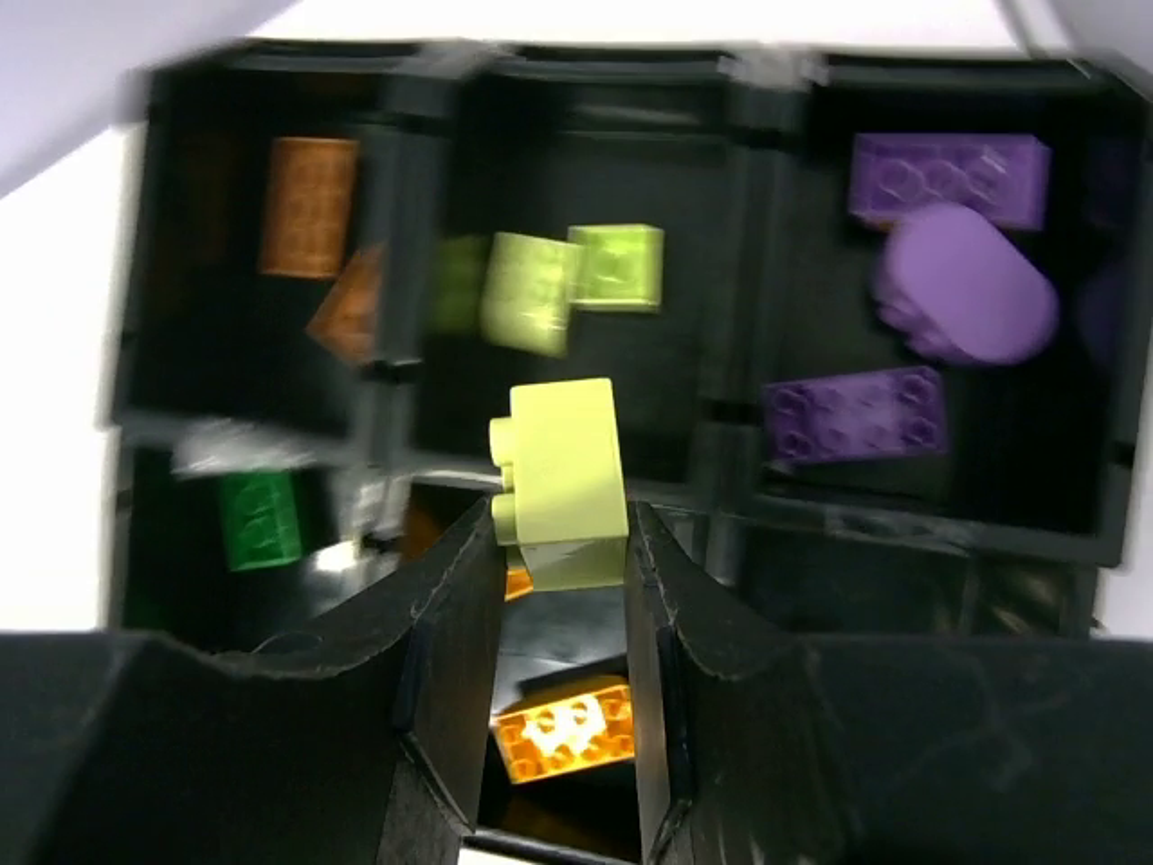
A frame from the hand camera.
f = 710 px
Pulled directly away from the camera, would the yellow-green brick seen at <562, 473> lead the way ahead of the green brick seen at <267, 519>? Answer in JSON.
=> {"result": "no"}
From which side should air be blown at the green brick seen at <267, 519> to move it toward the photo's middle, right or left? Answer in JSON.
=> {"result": "left"}
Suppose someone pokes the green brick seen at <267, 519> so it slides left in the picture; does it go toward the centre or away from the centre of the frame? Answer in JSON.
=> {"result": "away from the centre"}
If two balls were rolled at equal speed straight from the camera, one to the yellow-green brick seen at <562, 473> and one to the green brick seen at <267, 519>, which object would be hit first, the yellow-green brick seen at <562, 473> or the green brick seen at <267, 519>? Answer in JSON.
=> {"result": "the yellow-green brick"}
